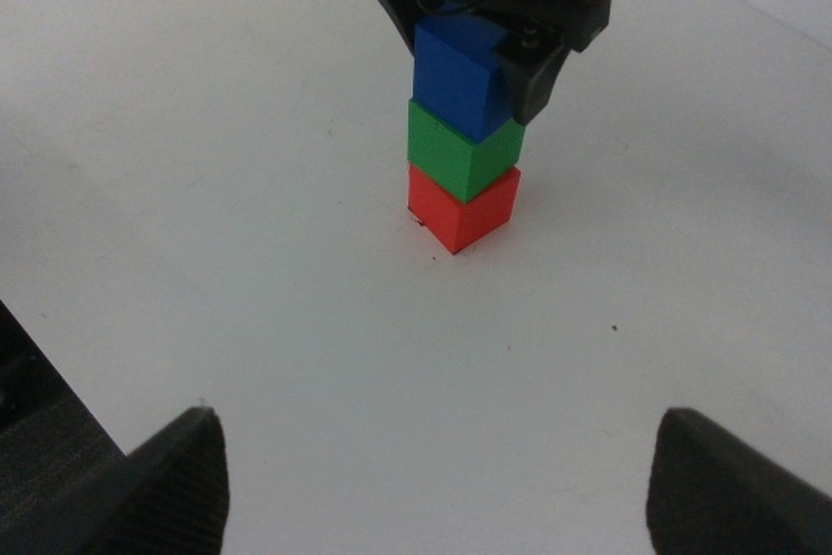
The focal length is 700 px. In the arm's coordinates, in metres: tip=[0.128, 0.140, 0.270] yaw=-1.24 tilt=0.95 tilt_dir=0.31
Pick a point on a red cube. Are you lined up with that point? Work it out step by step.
Red cube: at (459, 222)
Spot straight below the gripper: below the image
Error right in the image ≈ 0.035 m
Error up in the image ≈ 0.232 m
Image right, in the arm's axes = (cos(yaw), sin(yaw)) = (cos(-1.24), sin(-1.24)) = (0.325, -0.946)
Image up, in the arm's axes = (-sin(yaw), cos(yaw)) = (0.946, 0.325)
Move = error right × image right + error up × image up = 0.035 × (0.325, -0.946) + 0.232 × (0.946, 0.325) = (0.231, 0.042) m
Goal = tip + move = (0.128, 0.140) + (0.231, 0.042) = (0.359, 0.182) m
Distance to move = √(0.231² + 0.042²) = 0.235 m
Lined up (within 0.02 m)? 0.235 ≥ 0.02, so no
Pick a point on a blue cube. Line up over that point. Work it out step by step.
Blue cube: at (459, 87)
Spot straight below the gripper: below the image
Error right in the image ≈ 0.025 m
Error up in the image ≈ 0.236 m
Image right, in the arm's axes = (cos(yaw), sin(yaw)) = (cos(-1.24), sin(-1.24)) = (0.325, -0.946)
Image up, in the arm's axes = (-sin(yaw), cos(yaw)) = (0.946, 0.325)
Move = error right × image right + error up × image up = 0.025 × (0.325, -0.946) + 0.236 × (0.946, 0.325) = (0.231, 0.053) m
Goal = tip + move = (0.128, 0.140) + (0.231, 0.053) = (0.359, 0.193) m
Distance to move = √(0.231² + 0.053²) = 0.237 m
Lined up to begin with (within 0.02 m)? 0.237 ≥ 0.02, so no
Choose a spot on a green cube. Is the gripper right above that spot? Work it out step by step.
Green cube: at (459, 162)
Spot straight below the gripper: below the image
Error right in the image ≈ 0.030 m
Error up in the image ≈ 0.232 m
Image right, in the arm's axes = (cos(yaw), sin(yaw)) = (cos(-1.24), sin(-1.24)) = (0.325, -0.946)
Image up, in the arm's axes = (-sin(yaw), cos(yaw)) = (0.946, 0.325)
Move = error right × image right + error up × image up = 0.030 × (0.325, -0.946) + 0.232 × (0.946, 0.325) = (0.229, 0.047) m
Goal = tip + move = (0.128, 0.140) + (0.229, 0.047) = (0.357, 0.187) m
Distance to move = √(0.229² + 0.047²) = 0.234 m
Lined up (within 0.02 m)? 0.234 ≥ 0.02, so no
